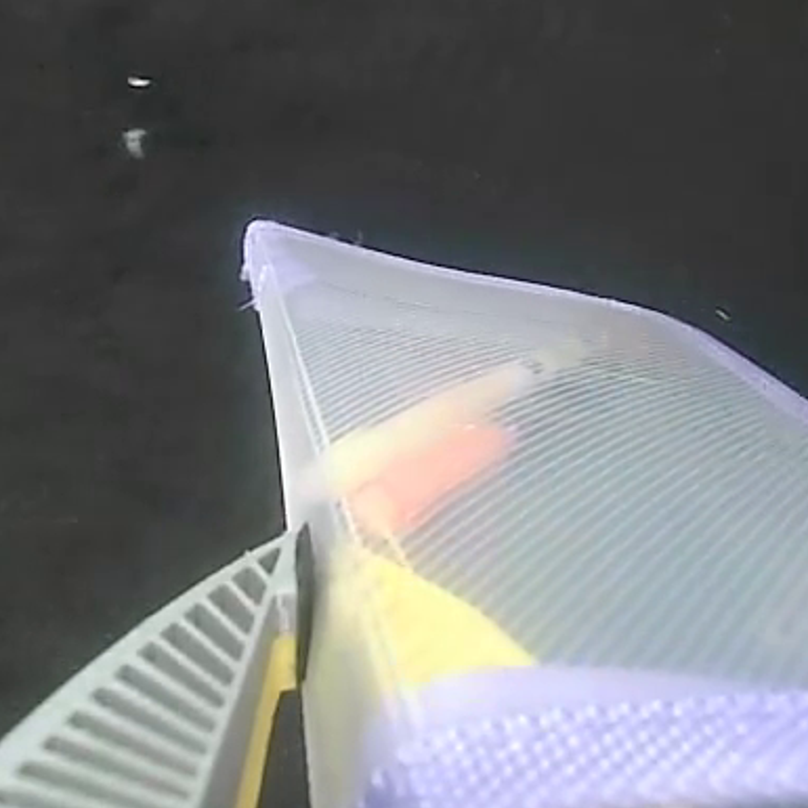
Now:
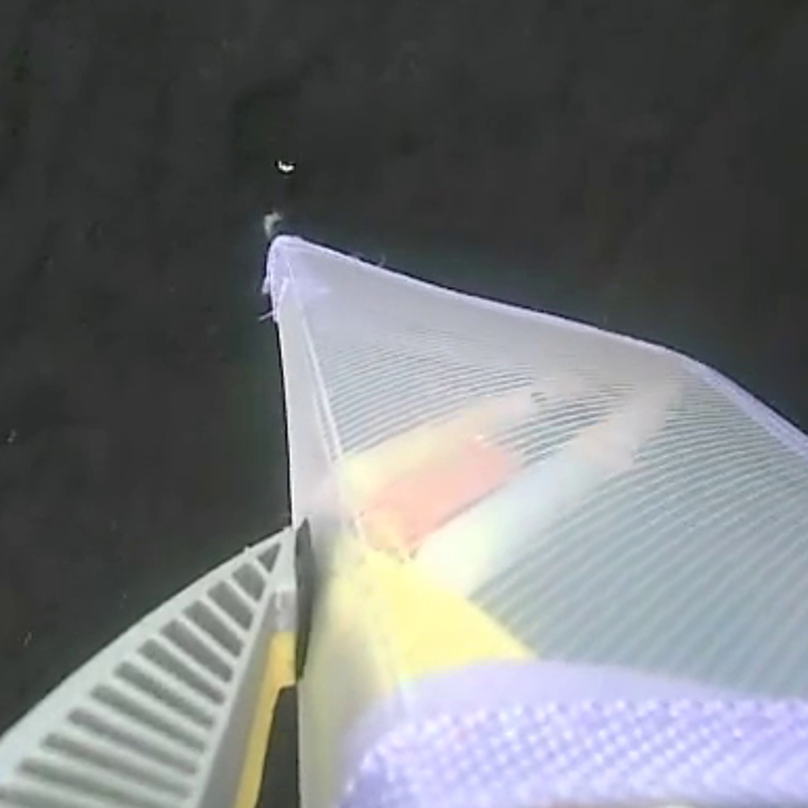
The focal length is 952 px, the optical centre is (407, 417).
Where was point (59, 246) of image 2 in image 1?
out of view
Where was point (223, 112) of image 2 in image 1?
[93, 46]
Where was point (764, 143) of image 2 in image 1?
[631, 11]
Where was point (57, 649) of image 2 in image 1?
[7, 583]
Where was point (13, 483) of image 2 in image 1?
out of view
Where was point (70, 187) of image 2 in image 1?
out of view
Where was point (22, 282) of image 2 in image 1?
out of view
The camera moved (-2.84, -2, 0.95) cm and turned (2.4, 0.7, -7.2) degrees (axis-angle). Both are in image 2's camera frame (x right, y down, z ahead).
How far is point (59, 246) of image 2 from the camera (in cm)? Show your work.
Match in image 1: out of view, so can't triangulate
Depth by eye ≈ 26.6 cm
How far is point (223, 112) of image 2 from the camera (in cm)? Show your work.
Match in image 1: (93, 46)
Lens distortion: small
With the camera's turn undone = (93, 46) rotated by (-2.4, -0.7, 7.2) degrees = (131, 53)
Disparity in x = 131 − 223 = -92 px
Pixels from centre = 131 − 407 = -276 px
Depth = (focal length × move right − pixels from centre × move ahead) / disparity = (952 × (-2.84) − (-276) × 0.95) / (-92) = (-2703.68 − (-262.2)) / (-92) = -2441.48 / (-92) = 26.5 cm
